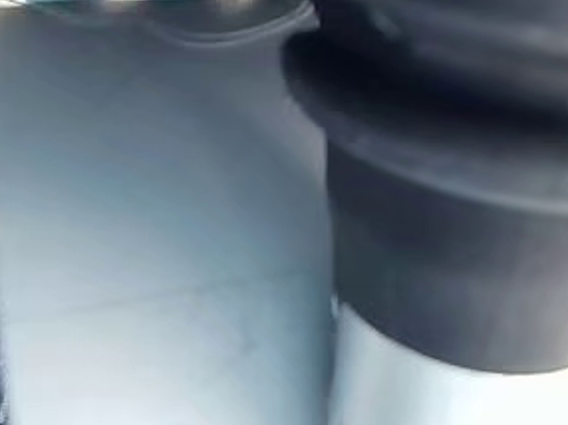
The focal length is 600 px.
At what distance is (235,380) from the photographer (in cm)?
8.9

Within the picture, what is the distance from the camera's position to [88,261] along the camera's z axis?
3.31 inches

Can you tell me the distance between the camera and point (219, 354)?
88 mm

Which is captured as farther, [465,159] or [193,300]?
[193,300]

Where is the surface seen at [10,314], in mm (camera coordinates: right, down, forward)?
(-35, 13, 83)

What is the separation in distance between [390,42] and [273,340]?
0.153ft

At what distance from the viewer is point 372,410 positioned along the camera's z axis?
3.36 inches

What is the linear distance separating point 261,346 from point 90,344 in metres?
0.023

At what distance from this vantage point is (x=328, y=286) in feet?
0.284

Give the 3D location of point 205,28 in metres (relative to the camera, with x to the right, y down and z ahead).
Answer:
(-0.012, -0.028, 0.090)

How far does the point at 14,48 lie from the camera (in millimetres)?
88

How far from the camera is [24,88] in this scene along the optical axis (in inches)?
3.34

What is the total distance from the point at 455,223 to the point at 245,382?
0.136 feet

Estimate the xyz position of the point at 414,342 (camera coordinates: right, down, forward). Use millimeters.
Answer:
(16, 16, 76)

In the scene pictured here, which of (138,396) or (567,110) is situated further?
(138,396)

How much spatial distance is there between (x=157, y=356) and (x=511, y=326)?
0.047m

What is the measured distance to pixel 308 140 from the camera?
0.085 m

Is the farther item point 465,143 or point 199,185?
point 199,185

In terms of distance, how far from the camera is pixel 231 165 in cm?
8.6

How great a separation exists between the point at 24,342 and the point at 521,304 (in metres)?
0.062

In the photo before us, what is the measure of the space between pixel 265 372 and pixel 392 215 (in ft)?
0.114
